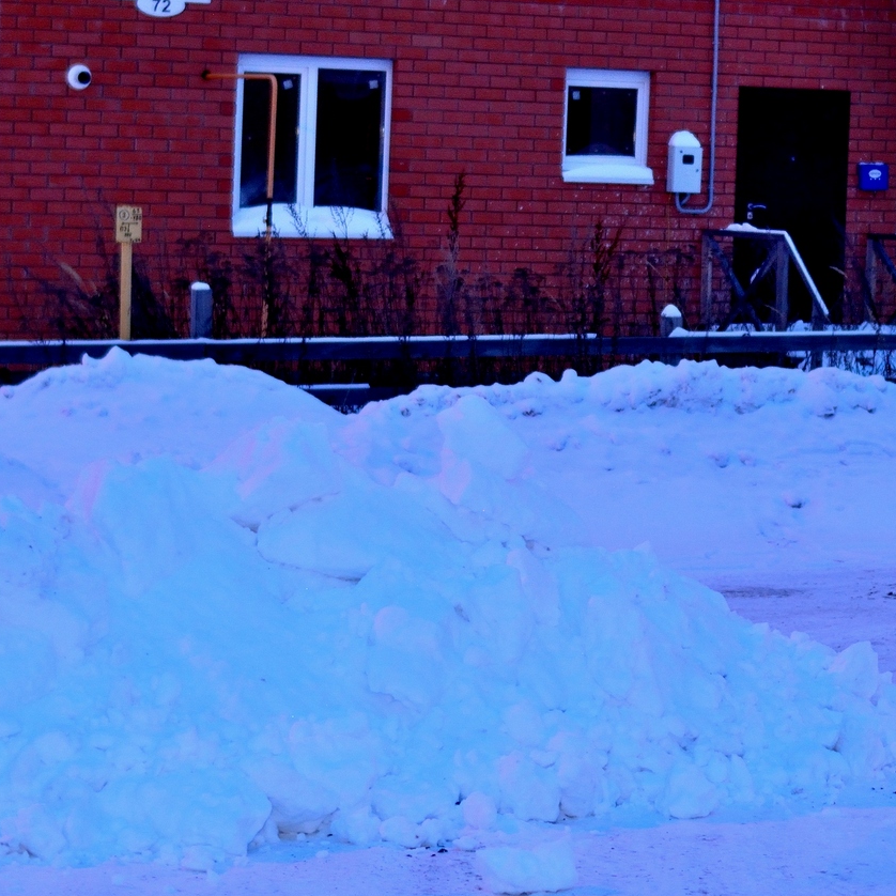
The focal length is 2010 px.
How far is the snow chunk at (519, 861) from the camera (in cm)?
507.8
